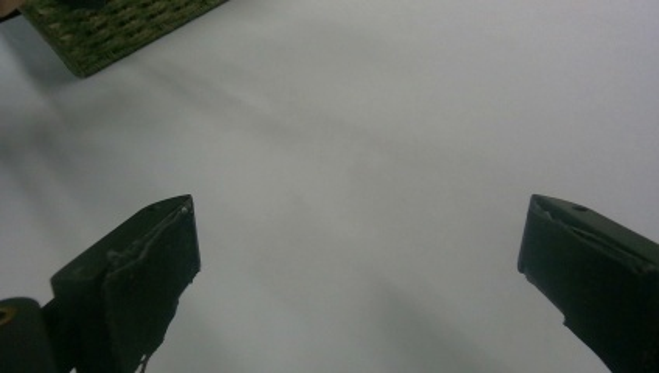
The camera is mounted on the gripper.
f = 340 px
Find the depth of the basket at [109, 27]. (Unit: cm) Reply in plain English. The camera is 29.1 centimeters from the basket at [109, 27].
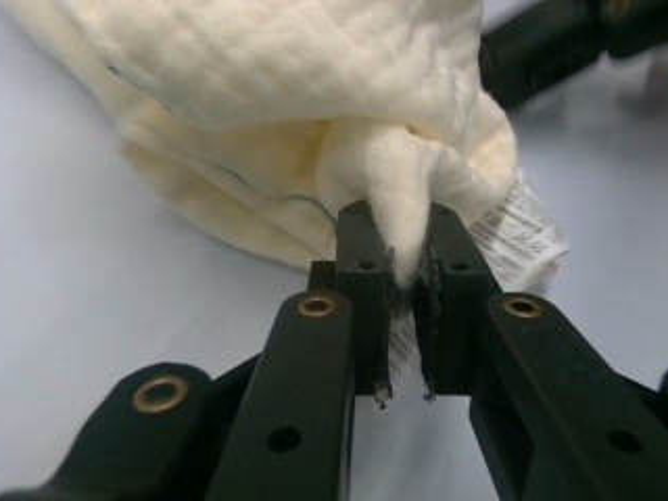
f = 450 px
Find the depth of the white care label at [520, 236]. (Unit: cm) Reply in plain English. The camera is 11.6 centimeters from the white care label at [520, 236].
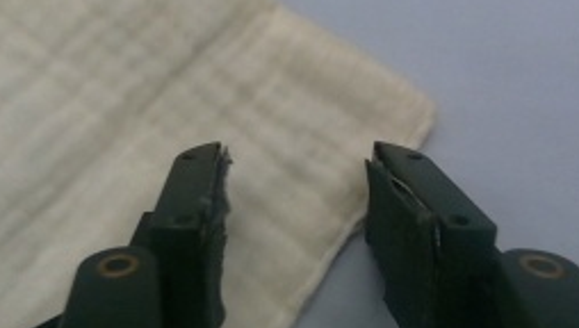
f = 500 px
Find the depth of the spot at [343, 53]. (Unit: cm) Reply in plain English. The camera is 11.3 centimeters from the spot at [343, 53].
